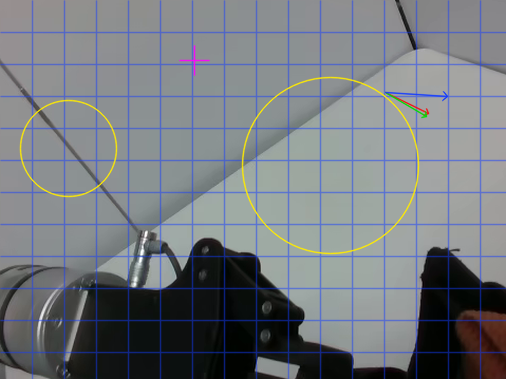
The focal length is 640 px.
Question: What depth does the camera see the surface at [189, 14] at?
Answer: 26.3 in

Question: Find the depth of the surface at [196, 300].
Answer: 7.4 in

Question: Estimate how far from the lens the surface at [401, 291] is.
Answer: 19.3 in

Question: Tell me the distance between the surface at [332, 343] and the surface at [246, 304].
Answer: 12.7 in

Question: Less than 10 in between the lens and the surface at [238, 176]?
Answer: No

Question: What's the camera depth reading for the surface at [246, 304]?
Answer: 7.0 in

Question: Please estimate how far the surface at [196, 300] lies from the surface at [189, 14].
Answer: 20.8 in

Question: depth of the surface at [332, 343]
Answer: 19.1 in

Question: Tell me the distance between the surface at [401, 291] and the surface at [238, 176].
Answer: 11.7 in

